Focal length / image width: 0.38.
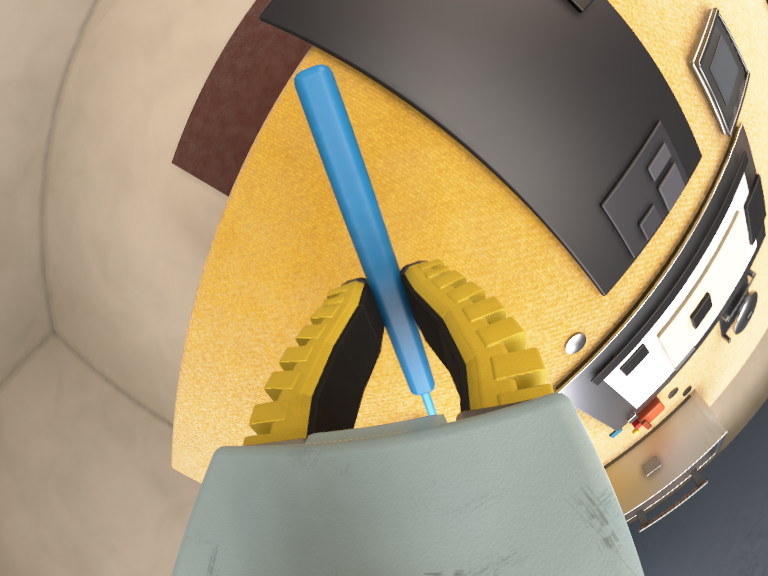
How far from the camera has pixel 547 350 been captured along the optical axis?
0.924 feet

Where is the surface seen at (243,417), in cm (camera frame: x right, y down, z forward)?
(-18.9, 17.4, 33.8)

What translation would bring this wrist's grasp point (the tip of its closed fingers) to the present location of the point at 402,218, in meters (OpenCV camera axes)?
(0.010, -0.059, 0.080)

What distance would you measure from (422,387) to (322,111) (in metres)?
0.15

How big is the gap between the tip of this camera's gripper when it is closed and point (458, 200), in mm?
116

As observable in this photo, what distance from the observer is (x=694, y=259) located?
203mm

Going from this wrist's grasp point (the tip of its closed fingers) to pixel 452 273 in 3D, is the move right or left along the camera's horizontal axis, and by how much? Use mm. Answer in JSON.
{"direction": "right", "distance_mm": 23}

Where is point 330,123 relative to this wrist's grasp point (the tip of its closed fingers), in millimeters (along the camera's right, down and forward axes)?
(-24, -68, -42)

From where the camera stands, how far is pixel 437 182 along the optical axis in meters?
0.21

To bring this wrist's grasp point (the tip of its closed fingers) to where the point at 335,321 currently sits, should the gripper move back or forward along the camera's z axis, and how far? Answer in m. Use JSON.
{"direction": "back", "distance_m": 0.030}

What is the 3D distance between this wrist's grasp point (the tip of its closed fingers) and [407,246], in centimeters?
10.0

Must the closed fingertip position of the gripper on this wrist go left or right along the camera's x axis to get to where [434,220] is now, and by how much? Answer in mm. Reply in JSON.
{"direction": "right", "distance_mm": 35}

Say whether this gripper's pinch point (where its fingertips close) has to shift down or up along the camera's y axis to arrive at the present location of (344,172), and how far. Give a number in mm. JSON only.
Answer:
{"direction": "up", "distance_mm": 51}

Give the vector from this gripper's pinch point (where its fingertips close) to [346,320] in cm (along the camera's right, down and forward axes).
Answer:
(-1.9, 0.7, -2.8)

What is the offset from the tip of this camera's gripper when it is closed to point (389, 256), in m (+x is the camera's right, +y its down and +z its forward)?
(-0.002, -0.019, -0.014)

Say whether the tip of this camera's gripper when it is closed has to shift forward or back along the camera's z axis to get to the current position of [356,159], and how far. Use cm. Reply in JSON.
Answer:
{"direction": "back", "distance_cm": 3.4}

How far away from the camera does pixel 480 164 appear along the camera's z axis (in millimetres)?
200

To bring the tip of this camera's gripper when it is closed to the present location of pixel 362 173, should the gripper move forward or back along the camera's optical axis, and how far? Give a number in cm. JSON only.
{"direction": "back", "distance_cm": 3.1}
